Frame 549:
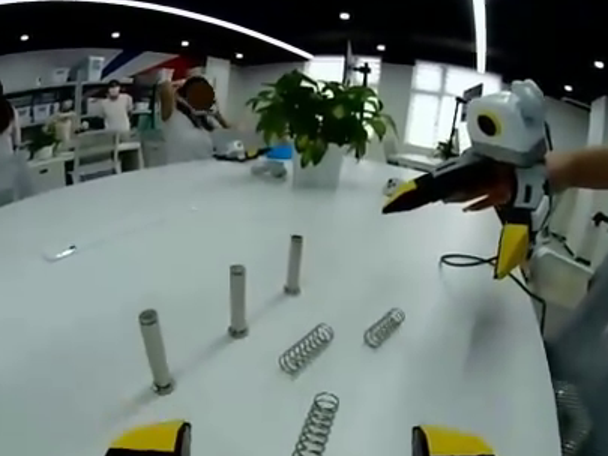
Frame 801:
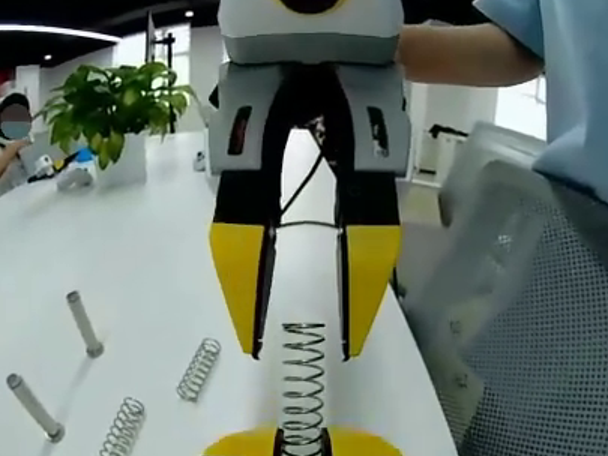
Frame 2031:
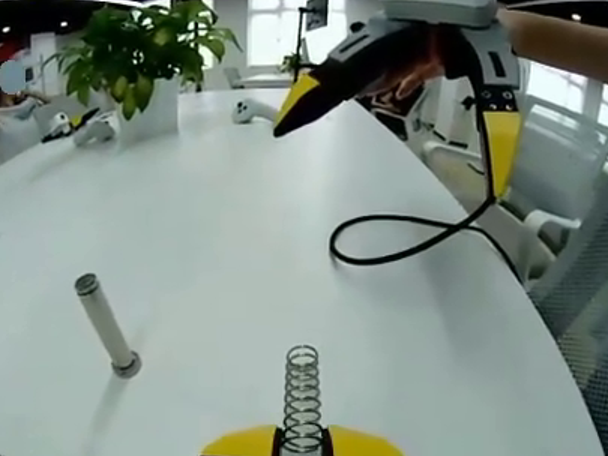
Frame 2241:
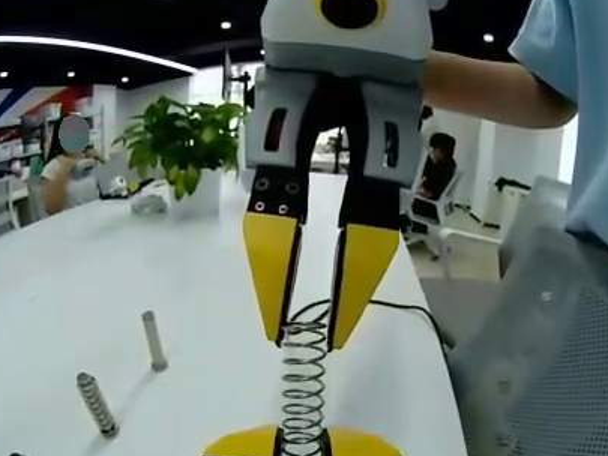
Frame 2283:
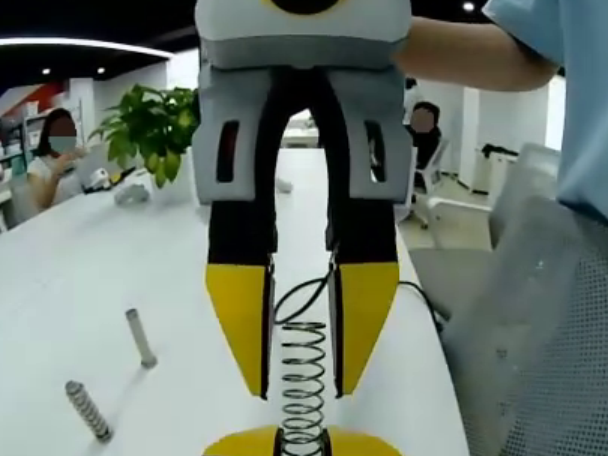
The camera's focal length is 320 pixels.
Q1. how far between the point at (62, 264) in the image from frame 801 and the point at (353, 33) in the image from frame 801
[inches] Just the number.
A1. 17

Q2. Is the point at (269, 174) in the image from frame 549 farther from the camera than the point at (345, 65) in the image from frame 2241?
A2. Yep.

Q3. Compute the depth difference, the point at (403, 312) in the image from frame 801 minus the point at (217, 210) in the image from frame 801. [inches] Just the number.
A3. 7

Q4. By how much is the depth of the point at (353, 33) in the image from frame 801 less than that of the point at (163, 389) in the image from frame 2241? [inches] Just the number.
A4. 4

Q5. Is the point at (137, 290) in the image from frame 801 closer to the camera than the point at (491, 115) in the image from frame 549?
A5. Nope.

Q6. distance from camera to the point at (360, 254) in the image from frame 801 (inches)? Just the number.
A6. 4

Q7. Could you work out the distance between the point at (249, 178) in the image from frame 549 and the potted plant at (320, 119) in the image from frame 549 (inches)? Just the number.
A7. 11

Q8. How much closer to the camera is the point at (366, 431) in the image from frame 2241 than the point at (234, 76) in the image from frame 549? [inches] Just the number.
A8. 244

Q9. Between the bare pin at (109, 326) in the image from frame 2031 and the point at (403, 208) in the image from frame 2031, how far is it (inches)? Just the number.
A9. 11

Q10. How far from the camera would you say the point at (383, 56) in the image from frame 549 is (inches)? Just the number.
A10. 199

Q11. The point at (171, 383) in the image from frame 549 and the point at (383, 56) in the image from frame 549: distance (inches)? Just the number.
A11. 239

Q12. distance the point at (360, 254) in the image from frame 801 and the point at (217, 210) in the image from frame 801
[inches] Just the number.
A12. 2

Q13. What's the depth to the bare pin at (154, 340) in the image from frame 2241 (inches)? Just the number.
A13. 9

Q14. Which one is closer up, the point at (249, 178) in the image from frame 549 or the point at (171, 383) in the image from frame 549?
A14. point at (171, 383) in the image from frame 549

